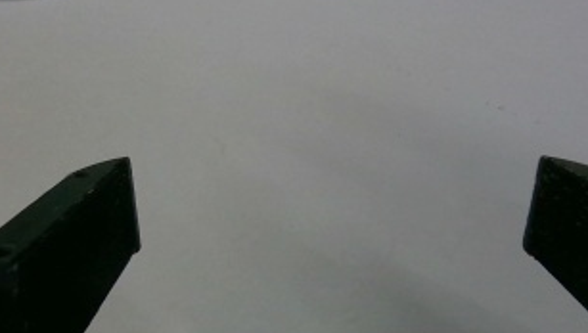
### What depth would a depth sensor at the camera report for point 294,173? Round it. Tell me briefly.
0.16 m, roughly.

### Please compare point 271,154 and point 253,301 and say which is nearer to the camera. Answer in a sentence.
The nearer one is point 253,301.

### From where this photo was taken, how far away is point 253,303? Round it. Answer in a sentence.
It's roughly 0.13 m from the lens.

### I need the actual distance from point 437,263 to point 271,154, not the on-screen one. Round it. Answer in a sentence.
I'd say 0.07 m.

